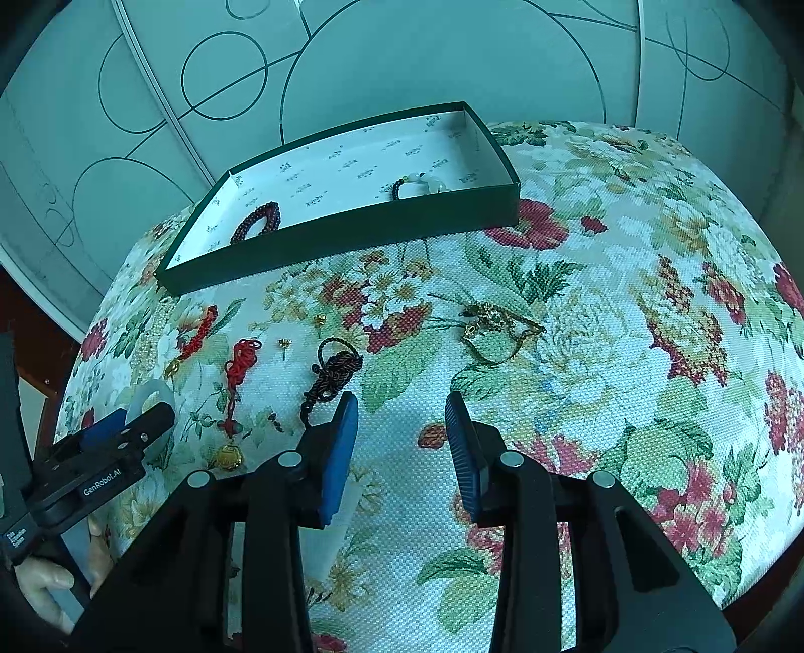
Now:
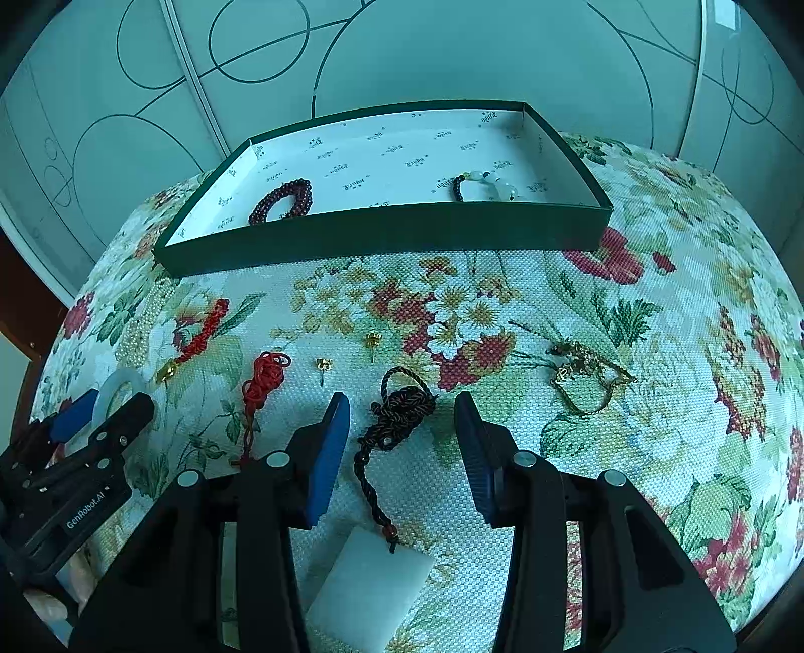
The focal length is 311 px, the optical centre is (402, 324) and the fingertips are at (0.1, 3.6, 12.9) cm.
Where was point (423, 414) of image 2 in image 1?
[352, 370]
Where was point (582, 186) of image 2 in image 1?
[501, 169]
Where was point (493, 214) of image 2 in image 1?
[418, 207]
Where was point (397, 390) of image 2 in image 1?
[333, 355]
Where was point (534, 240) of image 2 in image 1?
[454, 223]
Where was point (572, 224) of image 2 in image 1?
[485, 204]
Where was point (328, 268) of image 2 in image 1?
[291, 272]
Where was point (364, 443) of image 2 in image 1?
[308, 396]
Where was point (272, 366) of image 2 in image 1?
[247, 349]
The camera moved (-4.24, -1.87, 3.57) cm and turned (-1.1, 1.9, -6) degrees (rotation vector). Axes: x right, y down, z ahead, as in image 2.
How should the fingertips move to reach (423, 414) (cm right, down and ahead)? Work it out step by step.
In image 1: (352, 370)
Lens distortion: small
Corrected for the turn = (352, 370) rotated by (1.1, -1.9, 6) degrees = (337, 358)
Parallax in x = 337 − 423 = -86 px
Pixels from centre = 337 − 402 = -65 px
Depth = (focal length × move right − pixels from centre × move ahead) ÷ parallax = (311 × (-4.24) − (-65) × 3.57) ÷ (-86) = (-1318.64 − (-232.05)) ÷ (-86) = -1086.59 ÷ (-86) = 12.6 cm
Right of the camera = (x − centre x) × depth ÷ focal length = (423 − 402) × 12.6 ÷ 311 = 0.9 cm
Down from the camera = (y − centre y) × depth ÷ focal length = (414 − 324) × 12.6 ÷ 311 = 3.6 cm
From the fingertips = (right, down, depth) − fingertips = (0.9, 3.6, 12.6) − (0.1, 3.6, 12.9) = (0.8, 0.0, -0.3) cm
Between the fingers? yes
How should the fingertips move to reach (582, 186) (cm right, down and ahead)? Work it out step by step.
In image 1: (501, 169)
Lens distortion: too large to triangulate
Depth by eye ≈ 17.3 cm
Right of the camera ≈ 12.4 cm
Down from the camera ≈ -9.5 cm
From the fingertips = (right, down, depth) − fingertips = (12.4, -9.5, 17.3) − (0.1, 3.6, 12.9) = (12.3, -13.1, 4.4) cm
Between the fingers? no
